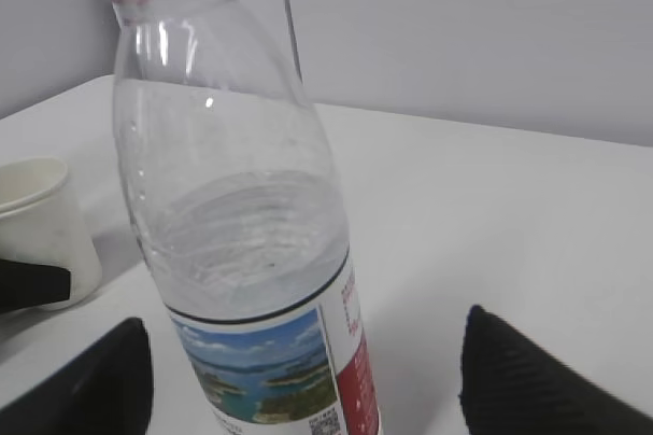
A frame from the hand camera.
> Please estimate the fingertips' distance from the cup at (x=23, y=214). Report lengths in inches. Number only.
10.7
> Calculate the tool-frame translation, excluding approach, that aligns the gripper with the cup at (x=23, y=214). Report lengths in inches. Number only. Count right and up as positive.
[-6.6, -1.9]
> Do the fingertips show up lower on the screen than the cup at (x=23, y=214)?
yes
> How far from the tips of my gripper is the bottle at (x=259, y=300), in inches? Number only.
1.2
